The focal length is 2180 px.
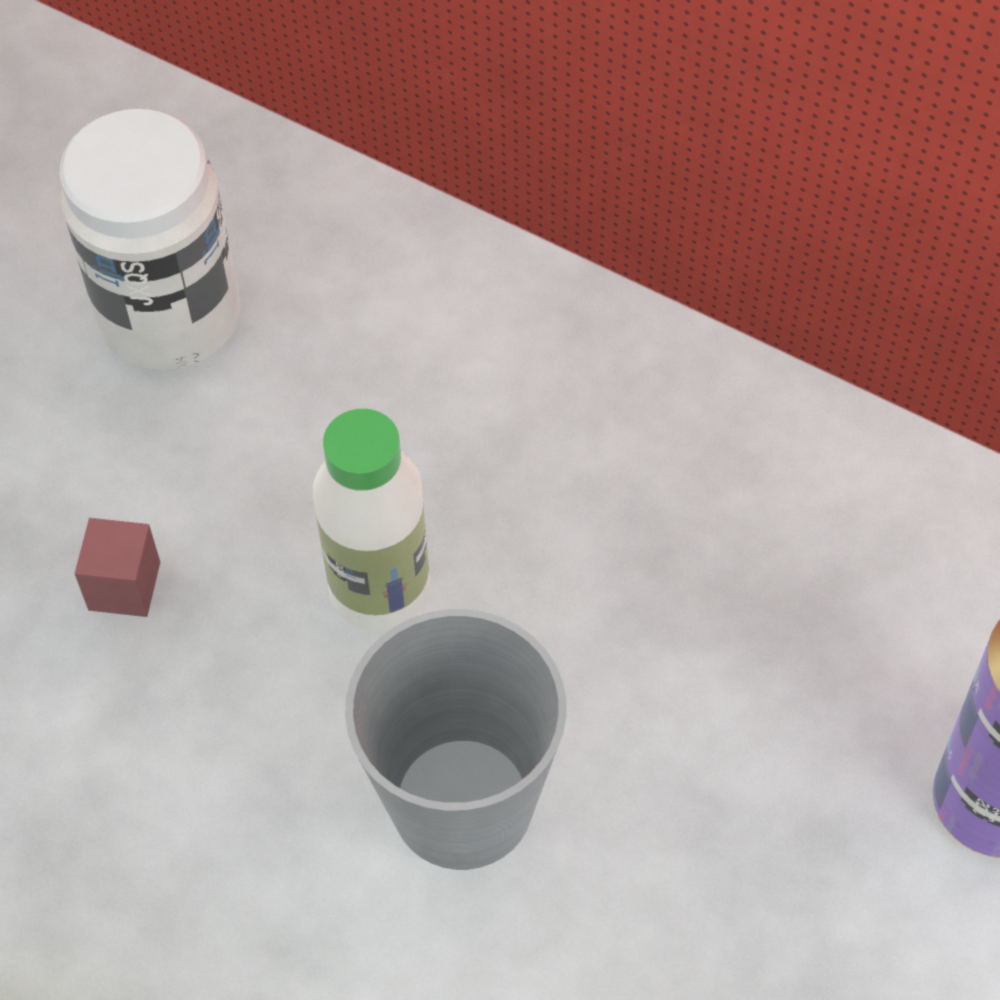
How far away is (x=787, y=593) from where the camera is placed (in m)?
0.946

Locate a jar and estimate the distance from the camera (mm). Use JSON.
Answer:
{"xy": [150, 238], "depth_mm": 926}

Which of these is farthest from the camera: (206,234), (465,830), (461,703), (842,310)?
(842,310)

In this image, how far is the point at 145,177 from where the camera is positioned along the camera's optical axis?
0.923 meters

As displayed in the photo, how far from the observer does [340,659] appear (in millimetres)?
933

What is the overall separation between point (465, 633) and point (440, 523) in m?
0.127

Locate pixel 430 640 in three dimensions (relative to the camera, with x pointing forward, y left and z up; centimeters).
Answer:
(84.9, 2.7, -5.5)

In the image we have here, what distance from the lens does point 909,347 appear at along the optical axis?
1382mm

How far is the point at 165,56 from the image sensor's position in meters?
1.595

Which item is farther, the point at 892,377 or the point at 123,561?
the point at 892,377

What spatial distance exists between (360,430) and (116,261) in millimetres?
157

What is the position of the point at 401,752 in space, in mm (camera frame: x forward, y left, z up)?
(889, 40, -103)

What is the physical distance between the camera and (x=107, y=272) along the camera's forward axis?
0.944 meters

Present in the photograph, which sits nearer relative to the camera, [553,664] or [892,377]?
[553,664]

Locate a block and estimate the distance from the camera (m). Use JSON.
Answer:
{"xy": [117, 567], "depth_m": 0.919}

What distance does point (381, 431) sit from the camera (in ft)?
2.788

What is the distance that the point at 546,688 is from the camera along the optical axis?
836 mm

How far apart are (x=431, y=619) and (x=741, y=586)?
0.564ft

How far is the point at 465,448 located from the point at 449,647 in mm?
155
